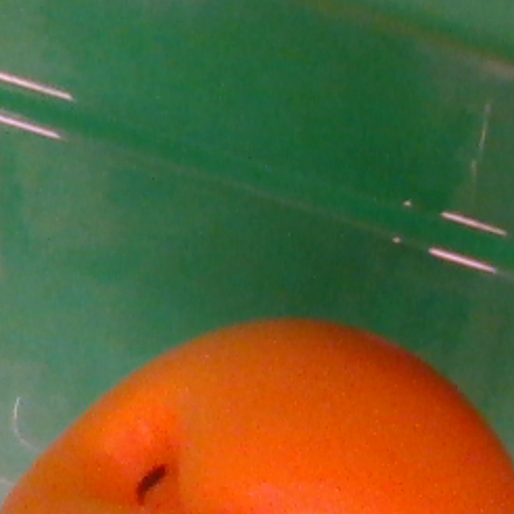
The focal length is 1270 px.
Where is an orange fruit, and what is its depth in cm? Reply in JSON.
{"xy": [287, 464], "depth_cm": 12.5}
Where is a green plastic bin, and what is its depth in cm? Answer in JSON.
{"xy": [28, 57], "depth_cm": 21.0}
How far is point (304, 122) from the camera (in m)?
0.213
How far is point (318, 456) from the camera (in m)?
0.125
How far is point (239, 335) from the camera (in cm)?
14.4
